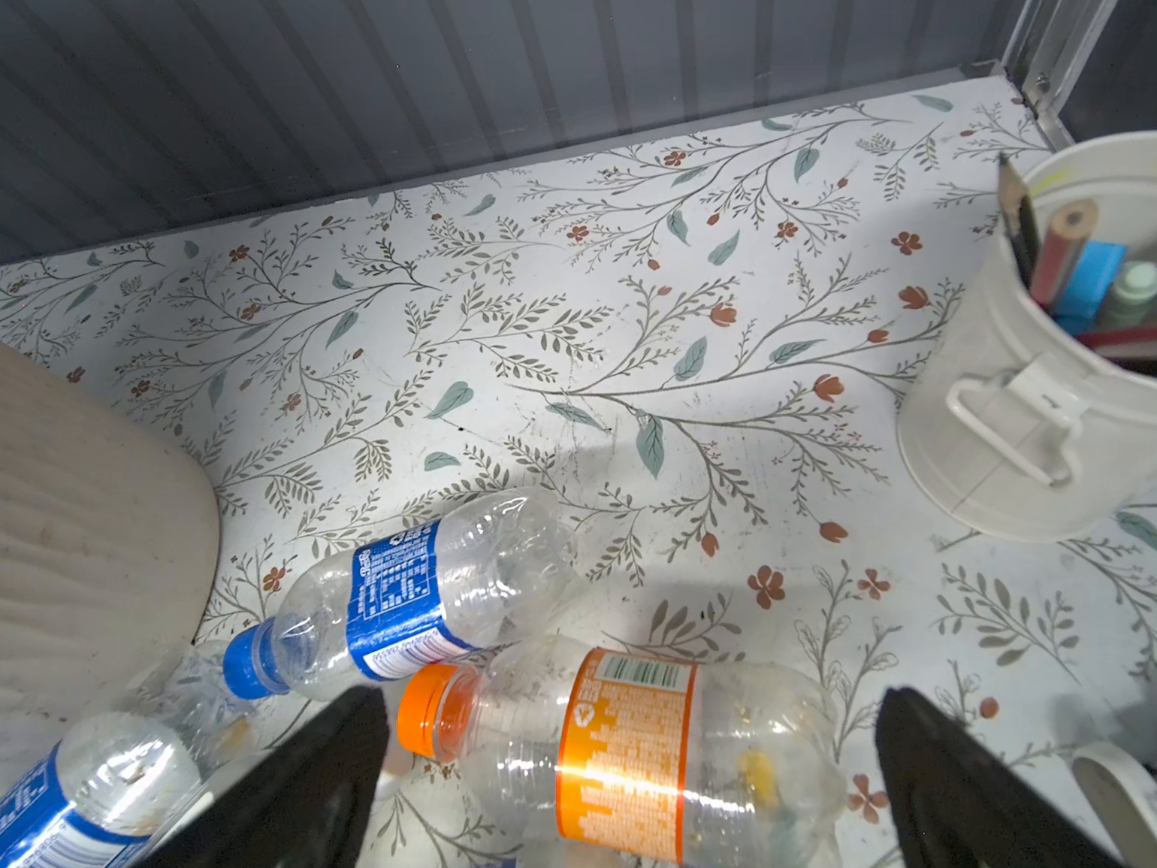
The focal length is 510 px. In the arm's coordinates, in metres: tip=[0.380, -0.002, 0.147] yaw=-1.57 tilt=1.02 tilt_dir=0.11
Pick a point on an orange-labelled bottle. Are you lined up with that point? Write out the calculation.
Orange-labelled bottle: pixel (623, 759)
Where the gripper would land if it went straight down: (669, 731)
Offset right in the picture: about -0.015 m
Offset up in the picture: about -0.007 m
Picture right, in the arm's axes = (cos(yaw), sin(yaw)) = (cos(-1.57), sin(-1.57)) = (0.001, -1.000)
Picture up, in the arm's axes = (-sin(yaw), cos(yaw)) = (1.000, 0.001)
Move = offset right * picture right + offset up * picture up = -0.015 * (0.001, -1.000) + (-0.007) * (1.000, 0.001) = (-0.007, 0.015) m
Goal = tip + move = (0.380, -0.002) + (-0.007, 0.015) = (0.373, 0.013) m
Length of the move = sqrt((-0.007)^2 + 0.015^2) = 0.017 m
Lined up (within 0.02 m)? 0.017 < 0.02, so yes
